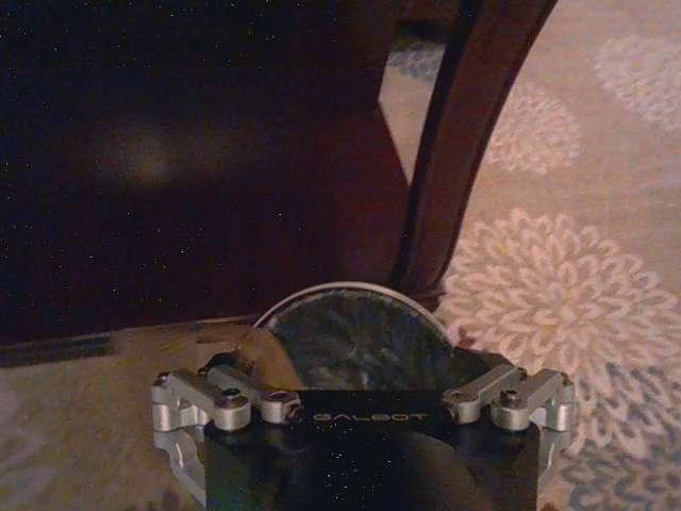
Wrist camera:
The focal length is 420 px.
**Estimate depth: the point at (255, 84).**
Approx. 69.7 cm

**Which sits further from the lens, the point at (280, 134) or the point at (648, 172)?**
The point at (648, 172)

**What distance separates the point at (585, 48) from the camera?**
Approx. 114.1 cm

